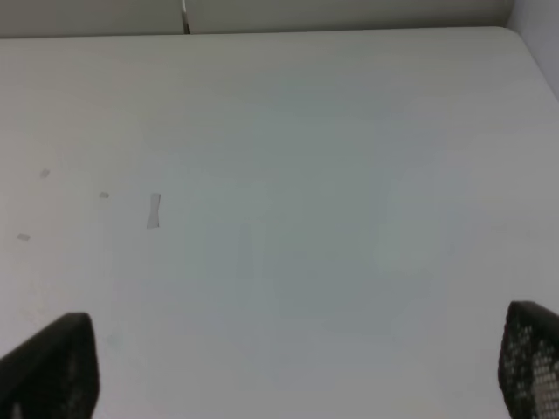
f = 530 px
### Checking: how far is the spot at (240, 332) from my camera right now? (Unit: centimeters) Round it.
Somewhere near 40 cm.

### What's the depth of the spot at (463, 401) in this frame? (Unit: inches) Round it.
Close to 14 in.

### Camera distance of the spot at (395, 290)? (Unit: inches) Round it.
17 in or so.

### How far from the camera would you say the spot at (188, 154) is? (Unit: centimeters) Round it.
Looks like 51 cm.

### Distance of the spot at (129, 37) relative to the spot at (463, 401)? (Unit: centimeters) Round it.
I'd say 53 cm.

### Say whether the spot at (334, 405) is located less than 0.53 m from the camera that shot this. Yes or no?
yes

